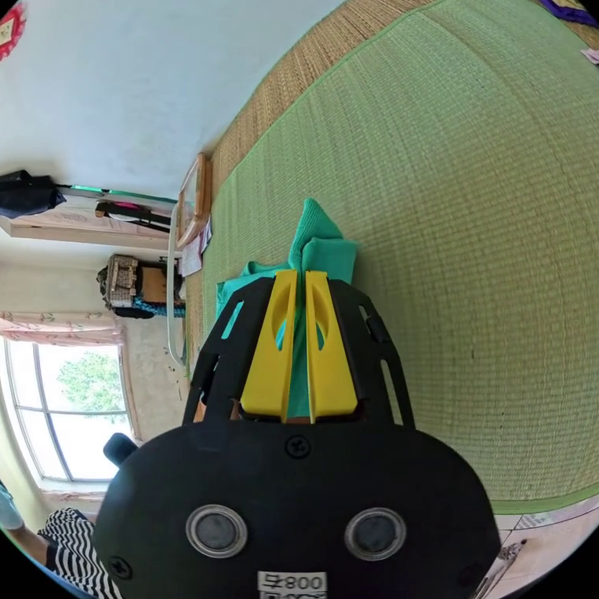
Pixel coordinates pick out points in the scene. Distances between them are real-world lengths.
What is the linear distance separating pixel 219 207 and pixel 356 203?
27.92 inches

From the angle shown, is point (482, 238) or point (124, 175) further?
point (124, 175)

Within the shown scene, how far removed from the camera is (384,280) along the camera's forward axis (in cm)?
32.0

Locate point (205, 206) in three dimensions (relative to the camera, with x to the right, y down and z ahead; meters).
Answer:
(-0.445, -0.430, 0.926)

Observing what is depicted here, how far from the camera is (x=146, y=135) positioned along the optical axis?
2.445ft

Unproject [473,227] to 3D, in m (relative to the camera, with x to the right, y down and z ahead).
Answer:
(0.219, -0.084, 0.215)

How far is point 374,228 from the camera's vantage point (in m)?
0.330

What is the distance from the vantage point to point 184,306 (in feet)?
9.108

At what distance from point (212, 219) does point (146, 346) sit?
10.162 feet

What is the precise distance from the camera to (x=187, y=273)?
117.5cm

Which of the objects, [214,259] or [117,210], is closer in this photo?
[214,259]

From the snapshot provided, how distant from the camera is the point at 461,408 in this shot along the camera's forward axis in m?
0.226

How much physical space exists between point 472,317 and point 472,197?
152mm

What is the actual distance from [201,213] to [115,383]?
3.672 m

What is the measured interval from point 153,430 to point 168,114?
4.142m

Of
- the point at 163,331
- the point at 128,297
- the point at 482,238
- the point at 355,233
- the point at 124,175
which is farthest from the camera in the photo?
the point at 163,331

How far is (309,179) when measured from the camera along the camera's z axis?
0.443 meters

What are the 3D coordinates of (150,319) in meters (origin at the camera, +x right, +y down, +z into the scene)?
(-2.352, 0.360, 3.050)

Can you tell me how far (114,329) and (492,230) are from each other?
393.2 cm

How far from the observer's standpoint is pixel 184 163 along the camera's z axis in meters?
1.031

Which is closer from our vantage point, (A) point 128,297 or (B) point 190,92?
(B) point 190,92

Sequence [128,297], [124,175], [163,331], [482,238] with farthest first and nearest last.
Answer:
1. [163,331]
2. [128,297]
3. [124,175]
4. [482,238]

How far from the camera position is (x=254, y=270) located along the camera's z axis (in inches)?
23.86
